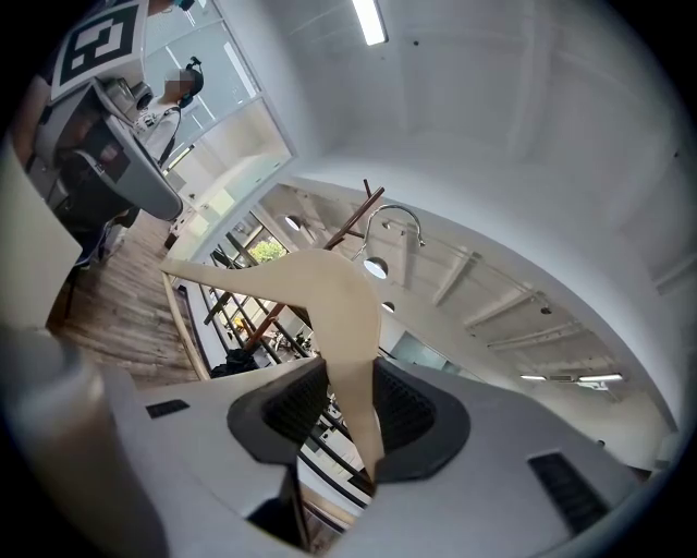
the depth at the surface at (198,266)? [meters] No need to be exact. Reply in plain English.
The camera sees the surface at (198,266) at a depth of 0.13 m.
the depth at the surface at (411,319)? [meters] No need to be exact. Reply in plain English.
The camera sees the surface at (411,319) at a depth of 5.83 m.
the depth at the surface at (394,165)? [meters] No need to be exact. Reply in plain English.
The camera sees the surface at (394,165) at a depth of 1.66 m.
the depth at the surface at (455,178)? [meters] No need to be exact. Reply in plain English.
The camera sees the surface at (455,178) at a depth of 1.34 m.
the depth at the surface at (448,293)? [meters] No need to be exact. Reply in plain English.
The camera sees the surface at (448,293) at a depth of 4.66 m.
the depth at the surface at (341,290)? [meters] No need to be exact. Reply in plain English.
The camera sees the surface at (341,290) at a depth of 0.11 m.
